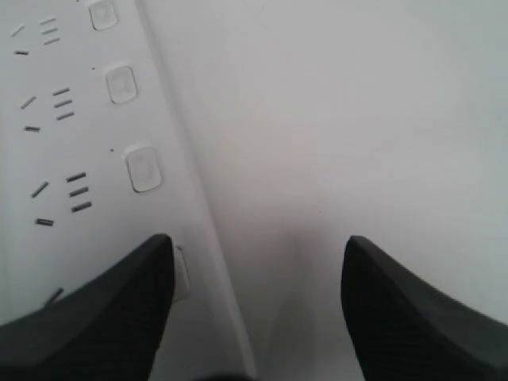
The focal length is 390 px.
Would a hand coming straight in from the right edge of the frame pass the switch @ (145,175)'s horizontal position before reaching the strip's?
yes
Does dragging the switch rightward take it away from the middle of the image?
no
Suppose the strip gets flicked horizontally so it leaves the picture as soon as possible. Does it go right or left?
left
